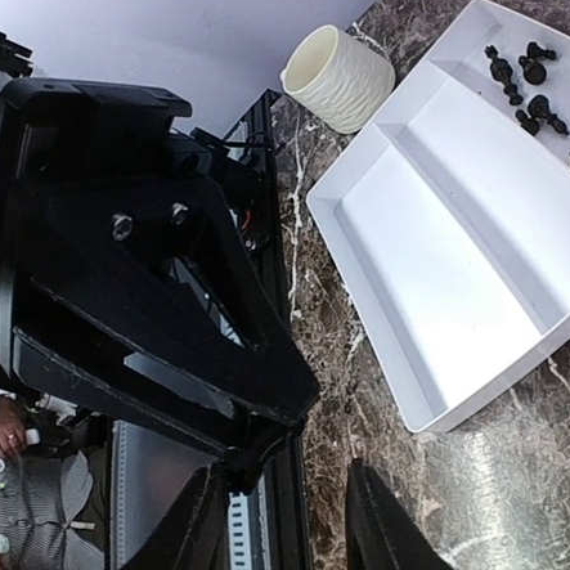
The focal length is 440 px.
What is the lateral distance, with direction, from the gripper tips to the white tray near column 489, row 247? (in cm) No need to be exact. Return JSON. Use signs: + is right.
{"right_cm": 15}
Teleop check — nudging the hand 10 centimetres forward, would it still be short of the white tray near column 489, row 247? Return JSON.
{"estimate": true}
